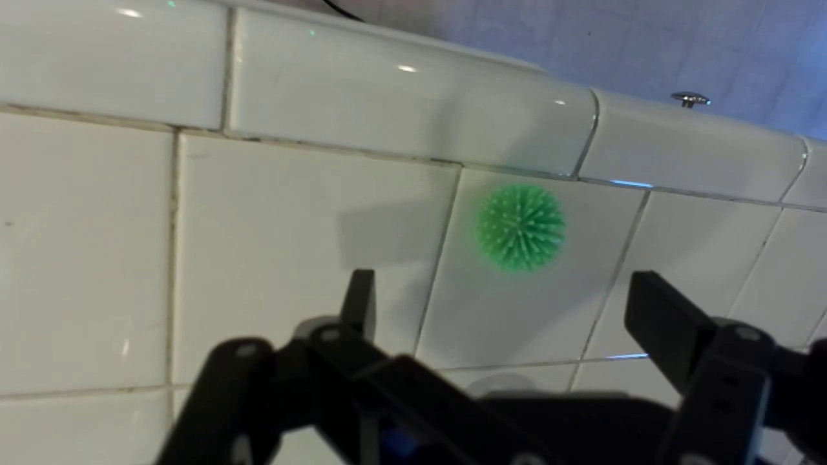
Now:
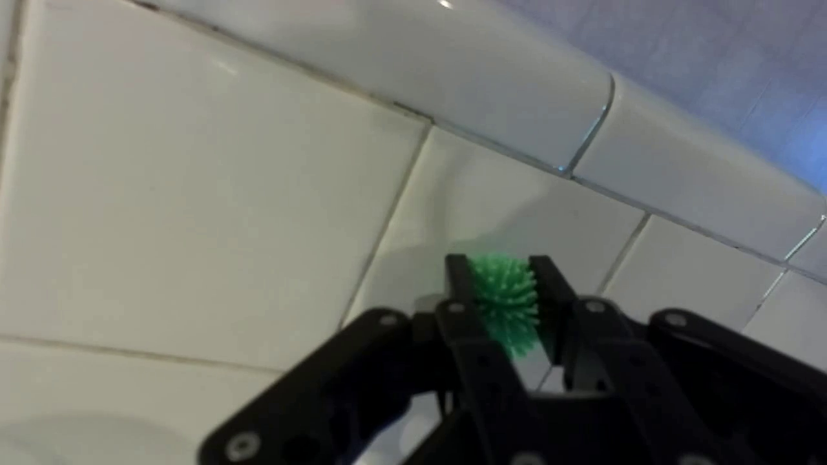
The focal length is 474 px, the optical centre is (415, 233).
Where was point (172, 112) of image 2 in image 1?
[278, 206]
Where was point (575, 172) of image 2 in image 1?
[580, 174]
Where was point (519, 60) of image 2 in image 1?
[519, 105]
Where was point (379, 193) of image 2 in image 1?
[431, 226]
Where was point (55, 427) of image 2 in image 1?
hidden
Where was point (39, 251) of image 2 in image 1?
[204, 320]
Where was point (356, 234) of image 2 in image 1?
[419, 259]
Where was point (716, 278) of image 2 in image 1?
[720, 229]
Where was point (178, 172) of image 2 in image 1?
[288, 245]
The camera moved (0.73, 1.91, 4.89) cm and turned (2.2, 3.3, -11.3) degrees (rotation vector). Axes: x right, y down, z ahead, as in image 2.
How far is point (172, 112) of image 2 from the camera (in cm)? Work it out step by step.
Match in image 1: (278, 206)
Lens distortion: small
With the camera's turn undone = (278, 206) rotated by (-2.2, -3.3, 11.3) degrees = (255, 194)
Shift in x = 255 - 172 = 83 px
Pixels from centre = 255 - 415 = -160 px
Depth = (focal length · move right - pixels from centre · move ahead) / shift = (474 · 0.73 - (-160) · 4.89) / 83 = (346.02 - (-782.4)) / 83 = 1128.42 / 83 = 13.6 cm
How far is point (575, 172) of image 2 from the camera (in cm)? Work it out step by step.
Match in image 1: (580, 174)
Lens distortion: small
With the camera's turn undone = (580, 174) rotated by (-2.2, -3.3, 11.3) degrees = (556, 223)
Shift in y = 223 - 172 = 51 px
Pixels from centre = 223 - 233 = -10 px
Depth = (focal length · move down - pixels from centre · move ahead) / shift = (474 · 1.91 - (-10) · 4.89) / 51 = (905.34 - (-48.9)) / 51 = 954.24 / 51 = 18.7 cm
